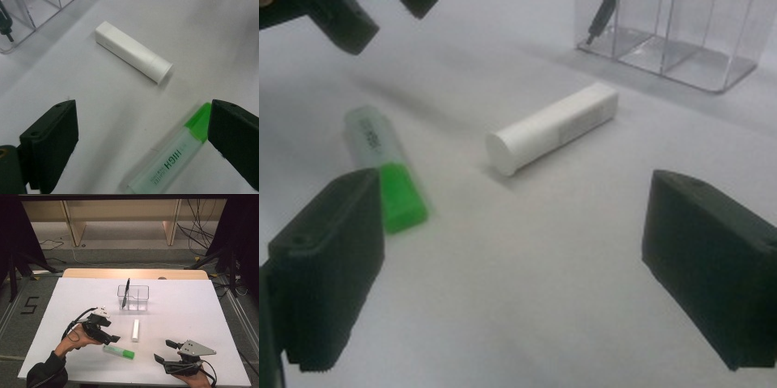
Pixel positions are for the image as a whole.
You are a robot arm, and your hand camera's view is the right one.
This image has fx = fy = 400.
1.3 cm: is the white tube at pixel [557, 126] wider than that? (Y/N)
Y
Looking at this photo, what's the depth of the white tube at pixel [557, 126]? In centimeters, please. Round it. Leave out the unit.
23
